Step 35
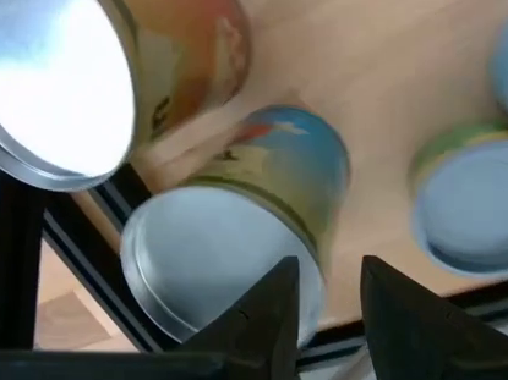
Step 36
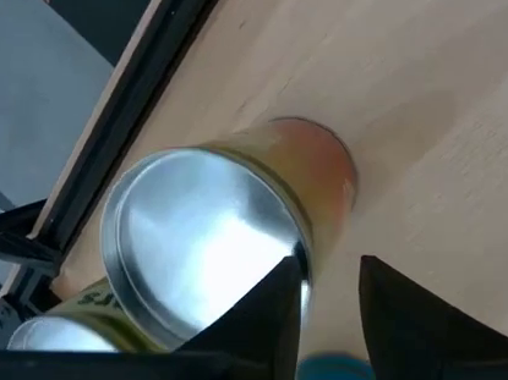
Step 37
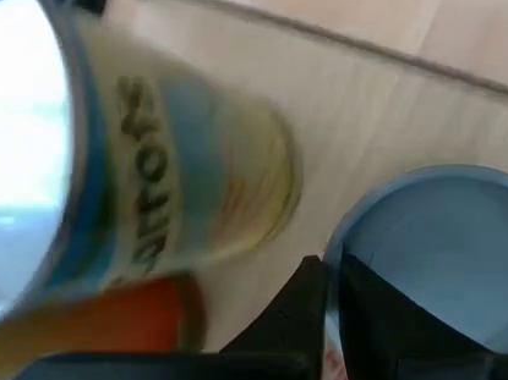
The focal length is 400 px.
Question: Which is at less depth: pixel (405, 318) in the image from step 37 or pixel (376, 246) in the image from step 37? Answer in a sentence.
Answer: That would be pixel (405, 318) in the image from step 37.

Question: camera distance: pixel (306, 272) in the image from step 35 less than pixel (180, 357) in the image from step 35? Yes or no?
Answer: No.

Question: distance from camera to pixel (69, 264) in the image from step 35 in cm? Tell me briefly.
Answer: Somewhere near 25.1cm.

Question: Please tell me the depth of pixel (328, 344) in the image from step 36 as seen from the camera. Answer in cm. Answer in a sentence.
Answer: I'd say 21.4cm.

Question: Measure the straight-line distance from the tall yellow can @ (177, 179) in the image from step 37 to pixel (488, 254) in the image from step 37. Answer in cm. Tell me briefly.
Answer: Approximately 8.7cm.

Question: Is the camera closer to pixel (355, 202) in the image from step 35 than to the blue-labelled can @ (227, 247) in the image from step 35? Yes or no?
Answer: No.

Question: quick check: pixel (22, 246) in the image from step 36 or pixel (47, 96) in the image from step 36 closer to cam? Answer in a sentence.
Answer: Pixel (22, 246) in the image from step 36 sits closer.

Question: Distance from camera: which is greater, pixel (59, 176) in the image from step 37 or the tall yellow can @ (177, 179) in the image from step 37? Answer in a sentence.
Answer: My answer is the tall yellow can @ (177, 179) in the image from step 37.

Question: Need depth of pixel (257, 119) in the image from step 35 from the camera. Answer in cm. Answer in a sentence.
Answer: I'd estimate 17.8cm.

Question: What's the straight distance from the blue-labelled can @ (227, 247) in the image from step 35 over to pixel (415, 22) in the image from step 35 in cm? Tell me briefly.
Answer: 12.4cm

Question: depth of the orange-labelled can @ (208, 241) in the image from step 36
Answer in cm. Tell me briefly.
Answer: About 12.2cm from the camera.

